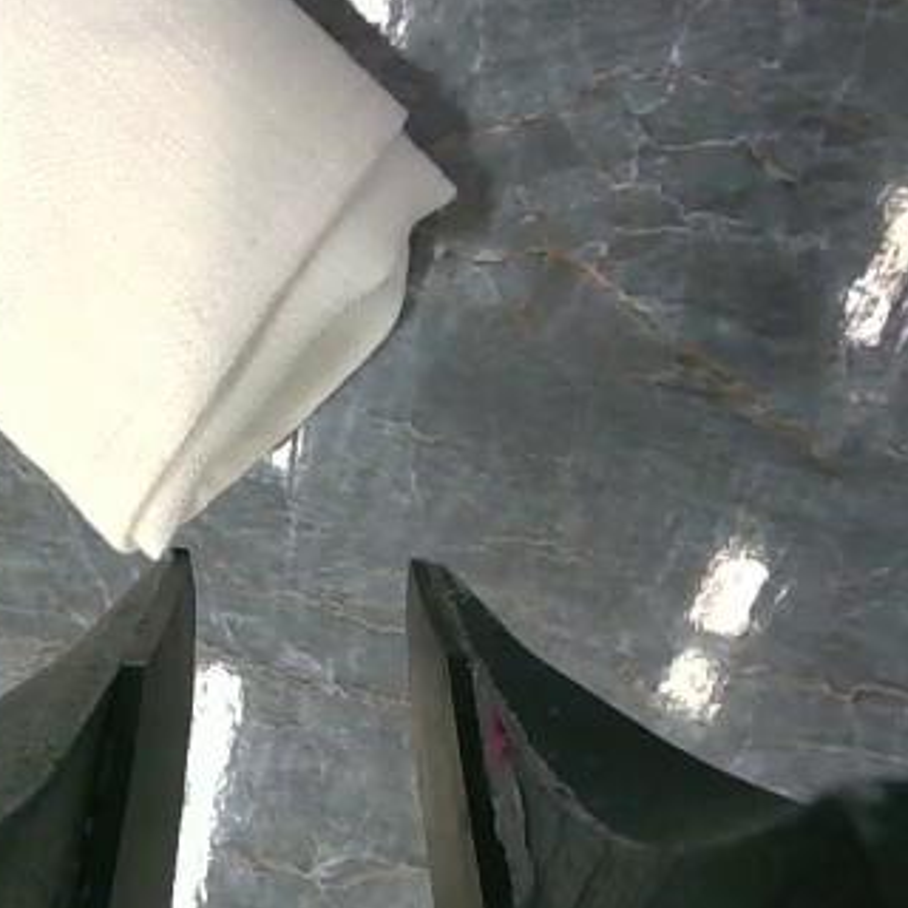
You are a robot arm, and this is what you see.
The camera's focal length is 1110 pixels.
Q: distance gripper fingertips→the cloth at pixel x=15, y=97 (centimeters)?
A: Around 8.0 cm.
